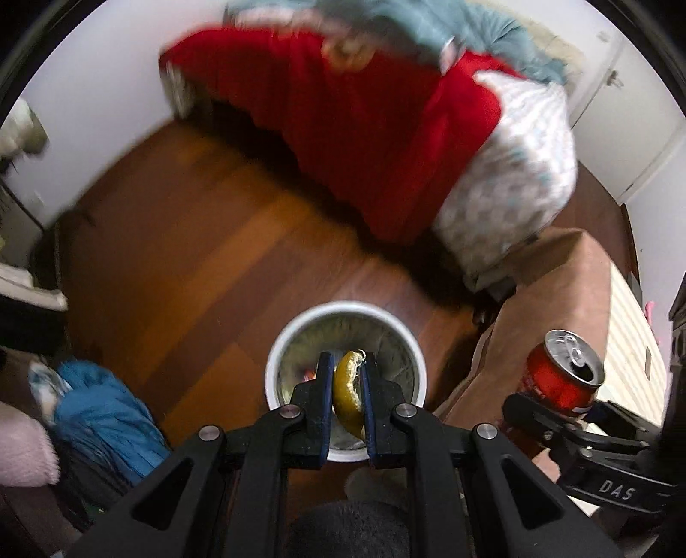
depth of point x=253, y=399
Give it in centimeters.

The depth at point x=253, y=399 is 57.4 cm.

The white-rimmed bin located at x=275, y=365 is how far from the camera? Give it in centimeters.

The estimated depth of the white-rimmed bin located at x=275, y=365 from the camera is 36.0 cm.

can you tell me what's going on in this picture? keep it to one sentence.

a black gripper is holding a yellowish-brown item above a round, white-rimmed container on a wooden floor, in a room with a bed and some piled-up fabric.

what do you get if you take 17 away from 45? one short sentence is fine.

45 minus 17 is 28.

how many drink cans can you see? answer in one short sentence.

there is one drink can.

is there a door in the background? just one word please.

yes

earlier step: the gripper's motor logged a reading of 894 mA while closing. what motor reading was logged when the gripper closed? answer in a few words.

it was 894 mA

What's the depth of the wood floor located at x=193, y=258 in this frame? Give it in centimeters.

From the lens, the wood floor located at x=193, y=258 is about 69.2 cm away.

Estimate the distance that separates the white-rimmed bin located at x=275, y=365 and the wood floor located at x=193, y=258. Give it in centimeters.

The real-world distance between the white-rimmed bin located at x=275, y=365 and the wood floor located at x=193, y=258 is approximately 52.7 cm.

